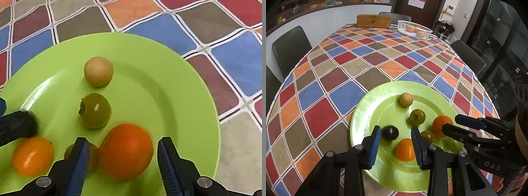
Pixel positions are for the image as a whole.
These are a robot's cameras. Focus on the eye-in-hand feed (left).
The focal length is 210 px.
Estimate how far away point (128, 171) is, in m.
0.123
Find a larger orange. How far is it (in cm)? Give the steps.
Pixel: (125, 153)
Opposite edges: (102, 139), (148, 165)
Apparent size = sqrt((148 - 102)^2 + (165 - 139)^2) = 53 px
Actual size: about 3.4 cm
Depth = focal length * actual size / apparent size = 210 * 3.4 / 53 = 13.5 cm
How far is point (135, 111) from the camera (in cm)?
18.1
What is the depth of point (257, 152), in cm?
14.4
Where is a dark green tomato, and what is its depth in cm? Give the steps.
Pixel: (96, 110)
Opposite edges: (89, 93), (100, 128)
Apparent size = sqrt((100 - 89)^2 + (128 - 93)^2) = 37 px
Actual size: about 3.0 cm
Depth = focal length * actual size / apparent size = 210 * 3.0 / 37 = 17.0 cm
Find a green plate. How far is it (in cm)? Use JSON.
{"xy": [175, 90], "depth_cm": 17.5}
